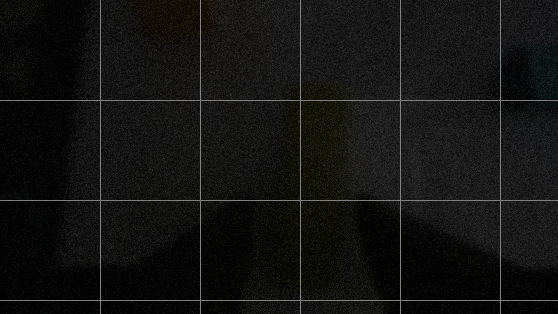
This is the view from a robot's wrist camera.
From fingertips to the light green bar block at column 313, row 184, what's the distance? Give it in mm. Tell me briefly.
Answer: Distance is 10 millimeters.
